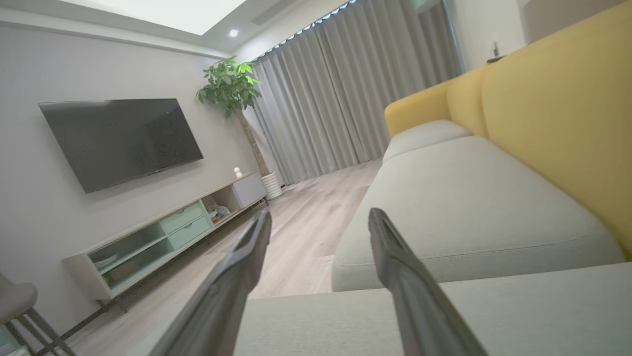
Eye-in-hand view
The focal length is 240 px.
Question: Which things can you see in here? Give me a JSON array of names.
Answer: ["sofa", "television", "low cabinet", "potted plant", "curtains", "stool or chair", "wood-look floor", "ceiling light", "gripper fingers"]

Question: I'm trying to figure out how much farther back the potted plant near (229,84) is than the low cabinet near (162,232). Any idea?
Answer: About 1.01 m.

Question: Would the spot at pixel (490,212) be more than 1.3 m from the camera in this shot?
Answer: No

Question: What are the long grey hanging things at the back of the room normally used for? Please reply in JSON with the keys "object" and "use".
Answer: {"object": "curtains", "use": "covering a window to block light and give privacy"}

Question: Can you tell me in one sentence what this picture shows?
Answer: A tilted view of a modern living room, seen past two dark gripper fingers, with a yellow and light grey sofa facing a wall-mounted screen above a low cabinet.

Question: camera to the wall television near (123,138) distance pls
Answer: 2.06 m.

